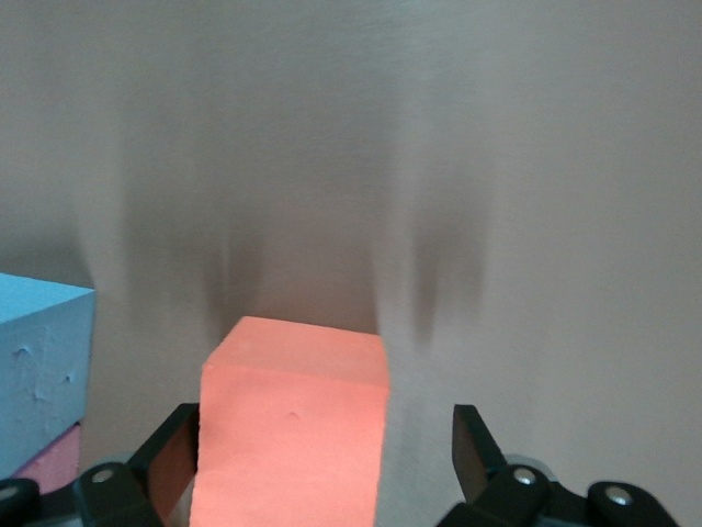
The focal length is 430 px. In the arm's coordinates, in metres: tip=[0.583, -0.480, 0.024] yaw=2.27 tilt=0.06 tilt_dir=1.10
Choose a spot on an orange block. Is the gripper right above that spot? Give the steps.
Orange block: at (293, 394)
Where the gripper would land: (327, 429)
Offset right in the image ~ -0.009 m
Offset up in the image ~ 0.028 m
Image right, in the arm's axes = (cos(yaw), sin(yaw)) = (cos(2.27), sin(2.27)) = (-0.644, 0.765)
Image up, in the arm's axes = (-sin(yaw), cos(yaw)) = (-0.765, -0.644)
Move = offset right * image right + offset up * image up = -0.009 * (-0.644, 0.765) + 0.028 * (-0.765, -0.644) = (-0.016, -0.025) m
Goal = tip + move = (0.583, -0.480) + (-0.016, -0.025) = (0.567, -0.505) m
Distance to move = sqrt((-0.016)**2 + (-0.025)**2) = 0.030 m
Lined up (within 0.02 m)? 0.030 >= 0.02, so no
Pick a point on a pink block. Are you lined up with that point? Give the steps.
Pink block: at (52, 469)
Where the gripper would land: (327, 429)
Offset right in the image ~ -0.120 m
Offset up in the image ~ -0.025 m
Image right, in the arm's axes = (cos(yaw), sin(yaw)) = (cos(2.27), sin(2.27)) = (-0.644, 0.765)
Image up, in the arm's axes = (-sin(yaw), cos(yaw)) = (-0.765, -0.644)
Move = offset right * image right + offset up * image up = -0.120 * (-0.644, 0.765) + (-0.025) * (-0.765, -0.644) = (0.096, -0.076) m
Goal = tip + move = (0.583, -0.480) + (0.096, -0.076) = (0.679, -0.556) m
Distance to move = sqrt(0.096**2 + (-0.076)**2) = 0.122 m
Lined up (within 0.02 m)? 0.122 >= 0.02, so no
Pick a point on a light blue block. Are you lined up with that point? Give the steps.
Light blue block: at (47, 317)
Where the gripper would land: (327, 429)
Offset right in the image ~ -0.105 m
Offset up in the image ~ 0.046 m
Image right, in the arm's axes = (cos(yaw), sin(yaw)) = (cos(2.27), sin(2.27)) = (-0.644, 0.765)
Image up, in the arm's axes = (-sin(yaw), cos(yaw)) = (-0.765, -0.644)
Move = offset right * image right + offset up * image up = -0.105 * (-0.644, 0.765) + 0.046 * (-0.765, -0.644) = (0.032, -0.110) m
Goal = tip + move = (0.583, -0.480) + (0.032, -0.110) = (0.615, -0.590) m
Distance to move = sqrt(0.032**2 + (-0.110)**2) = 0.115 m
Lined up (within 0.02 m)? 0.115 >= 0.02, so no
